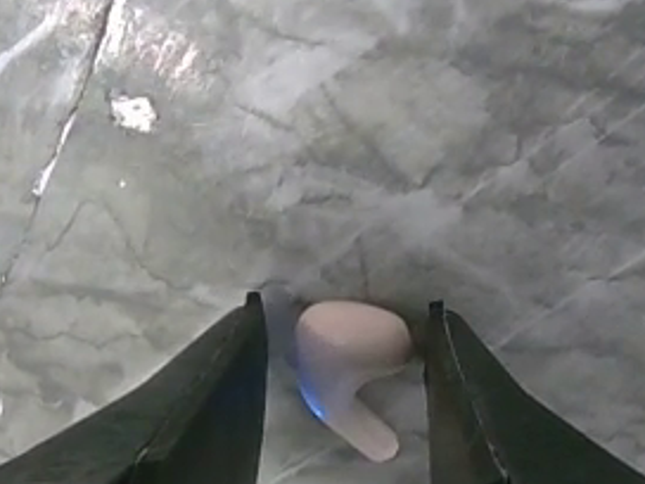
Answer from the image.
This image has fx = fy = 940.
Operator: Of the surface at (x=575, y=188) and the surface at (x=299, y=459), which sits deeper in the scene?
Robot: the surface at (x=299, y=459)
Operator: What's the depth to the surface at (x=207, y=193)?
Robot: around 5.8 inches
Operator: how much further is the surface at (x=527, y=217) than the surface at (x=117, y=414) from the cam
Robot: around 1.6 inches
